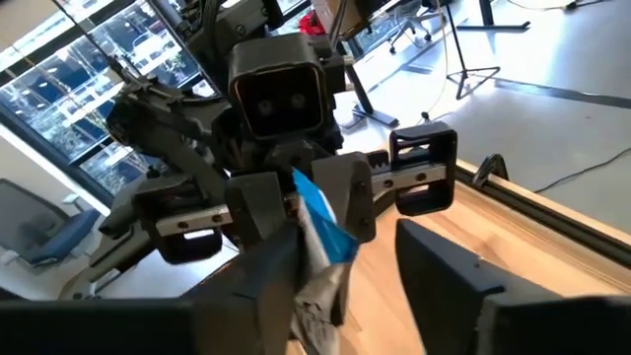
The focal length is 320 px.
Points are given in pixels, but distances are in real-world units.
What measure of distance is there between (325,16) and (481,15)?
5.736 feet

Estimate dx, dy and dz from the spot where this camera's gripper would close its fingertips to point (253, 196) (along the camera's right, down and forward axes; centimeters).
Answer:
(-4.4, -0.9, 5.0)

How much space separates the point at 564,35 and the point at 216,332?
2.97 m

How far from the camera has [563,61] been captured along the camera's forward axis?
2.06 meters

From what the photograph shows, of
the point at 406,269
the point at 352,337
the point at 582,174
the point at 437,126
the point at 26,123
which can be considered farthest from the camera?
the point at 26,123

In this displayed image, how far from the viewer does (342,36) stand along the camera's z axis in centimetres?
209.4

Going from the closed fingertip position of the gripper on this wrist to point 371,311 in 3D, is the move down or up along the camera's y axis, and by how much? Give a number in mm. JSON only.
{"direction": "down", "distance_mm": 192}

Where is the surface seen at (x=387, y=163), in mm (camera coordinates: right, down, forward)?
(41, -9, 197)

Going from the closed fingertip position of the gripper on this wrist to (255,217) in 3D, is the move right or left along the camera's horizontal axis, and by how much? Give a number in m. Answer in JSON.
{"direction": "left", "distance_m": 0.043}

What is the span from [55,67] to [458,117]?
3.29 metres

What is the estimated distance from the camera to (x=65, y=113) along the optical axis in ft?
9.37

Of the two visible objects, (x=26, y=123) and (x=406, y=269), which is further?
(x=26, y=123)

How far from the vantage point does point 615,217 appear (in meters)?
1.23

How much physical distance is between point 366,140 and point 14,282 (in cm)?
305.2

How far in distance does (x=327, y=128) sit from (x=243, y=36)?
0.297ft

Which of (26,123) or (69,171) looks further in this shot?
(69,171)

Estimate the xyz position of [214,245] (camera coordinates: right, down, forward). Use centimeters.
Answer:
(-6.8, 4.3, 20.3)

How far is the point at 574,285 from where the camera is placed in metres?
0.40

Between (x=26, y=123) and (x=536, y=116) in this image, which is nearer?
(x=536, y=116)

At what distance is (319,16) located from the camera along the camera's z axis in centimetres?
220.1

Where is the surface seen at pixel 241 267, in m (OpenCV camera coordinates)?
(-0.018, 0.020, 0.070)

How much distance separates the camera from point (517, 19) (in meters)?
2.68

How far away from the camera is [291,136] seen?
7.41 inches

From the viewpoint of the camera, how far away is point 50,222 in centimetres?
270.1

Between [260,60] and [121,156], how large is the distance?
3540 mm

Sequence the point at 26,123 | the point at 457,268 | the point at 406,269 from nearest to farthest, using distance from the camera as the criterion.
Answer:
1. the point at 457,268
2. the point at 406,269
3. the point at 26,123

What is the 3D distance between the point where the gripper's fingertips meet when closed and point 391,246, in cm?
49.3
